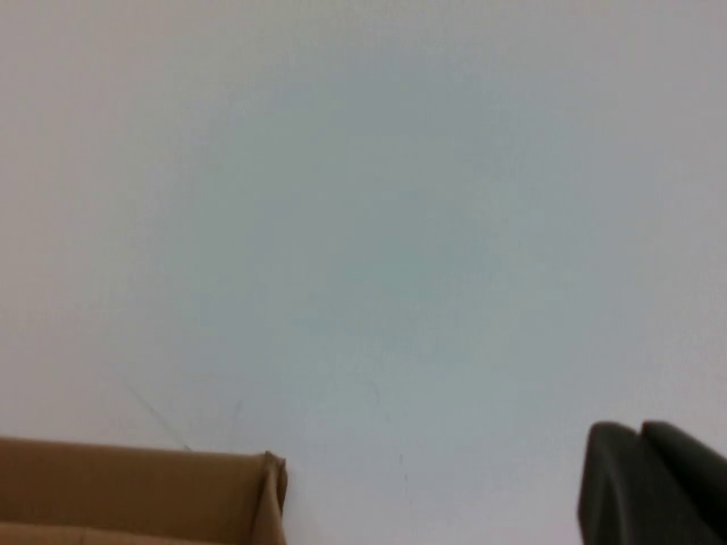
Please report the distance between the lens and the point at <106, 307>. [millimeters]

around 620 mm

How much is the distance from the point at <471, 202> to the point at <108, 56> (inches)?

around 13.9 in

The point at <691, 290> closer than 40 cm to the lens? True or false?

false

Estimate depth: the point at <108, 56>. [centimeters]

around 62.4 cm

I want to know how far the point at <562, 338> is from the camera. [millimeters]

around 643 mm

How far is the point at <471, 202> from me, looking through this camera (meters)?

around 0.636 m

